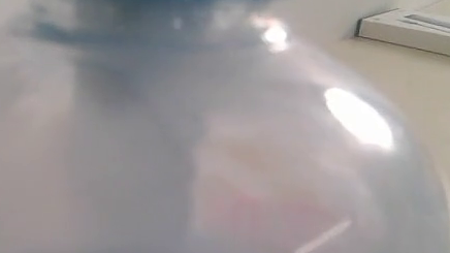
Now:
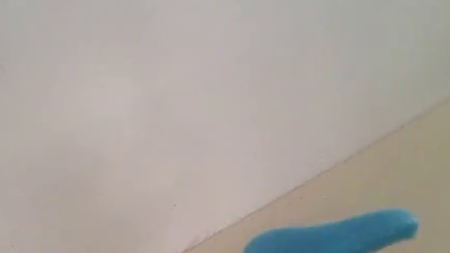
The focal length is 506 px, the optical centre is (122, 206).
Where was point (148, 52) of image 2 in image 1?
out of view
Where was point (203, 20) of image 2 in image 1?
out of view
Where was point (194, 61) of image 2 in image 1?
out of view
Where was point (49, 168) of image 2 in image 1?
out of view
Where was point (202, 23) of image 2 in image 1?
out of view
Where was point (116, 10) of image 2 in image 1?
out of view
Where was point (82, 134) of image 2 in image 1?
out of view
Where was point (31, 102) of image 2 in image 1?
out of view
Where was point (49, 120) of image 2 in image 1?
out of view
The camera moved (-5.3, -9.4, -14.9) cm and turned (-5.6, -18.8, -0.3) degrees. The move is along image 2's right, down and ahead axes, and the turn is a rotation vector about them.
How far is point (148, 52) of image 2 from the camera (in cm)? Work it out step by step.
Match in image 1: out of view, so can't triangulate
Depth by eye: about 42.6 cm
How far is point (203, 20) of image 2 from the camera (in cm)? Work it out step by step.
Match in image 1: out of view, so can't triangulate
Depth by eye: about 43.9 cm
